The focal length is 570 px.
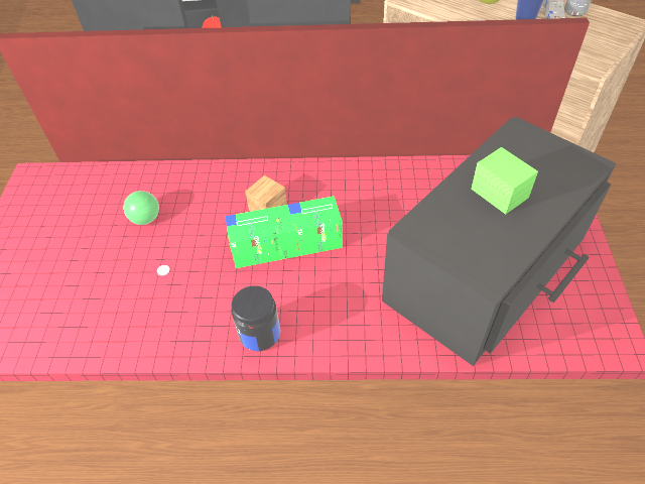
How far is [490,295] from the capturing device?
78.0 centimetres

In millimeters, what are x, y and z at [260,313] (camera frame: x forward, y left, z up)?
(874, 96, -110)

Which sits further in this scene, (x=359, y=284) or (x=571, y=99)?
(x=571, y=99)

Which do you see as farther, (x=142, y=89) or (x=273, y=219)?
(x=142, y=89)

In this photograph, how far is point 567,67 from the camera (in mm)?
1232

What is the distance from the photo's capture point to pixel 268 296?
892 mm

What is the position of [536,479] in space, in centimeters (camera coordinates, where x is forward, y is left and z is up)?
(145.9, -55.2, -61.1)

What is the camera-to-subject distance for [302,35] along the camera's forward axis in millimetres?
1182

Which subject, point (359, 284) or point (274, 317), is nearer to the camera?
point (274, 317)

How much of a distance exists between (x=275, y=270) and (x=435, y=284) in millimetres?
326

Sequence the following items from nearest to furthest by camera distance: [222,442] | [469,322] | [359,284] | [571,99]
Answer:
[469,322]
[359,284]
[222,442]
[571,99]

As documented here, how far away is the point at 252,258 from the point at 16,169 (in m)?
0.61

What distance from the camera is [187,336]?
967mm

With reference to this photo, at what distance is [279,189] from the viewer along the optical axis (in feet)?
3.62

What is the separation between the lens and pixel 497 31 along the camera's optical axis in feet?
3.83

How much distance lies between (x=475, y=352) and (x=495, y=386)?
32.18 inches

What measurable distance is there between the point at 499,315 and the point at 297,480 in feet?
2.93

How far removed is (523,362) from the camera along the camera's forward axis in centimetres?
91.4

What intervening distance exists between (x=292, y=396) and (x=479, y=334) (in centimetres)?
89.7

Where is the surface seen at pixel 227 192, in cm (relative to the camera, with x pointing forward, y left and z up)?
(117.9, 19.8, 10.4)

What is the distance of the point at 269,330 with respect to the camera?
2.963 ft

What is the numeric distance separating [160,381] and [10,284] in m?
0.71

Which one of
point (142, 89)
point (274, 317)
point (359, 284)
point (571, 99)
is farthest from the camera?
point (571, 99)
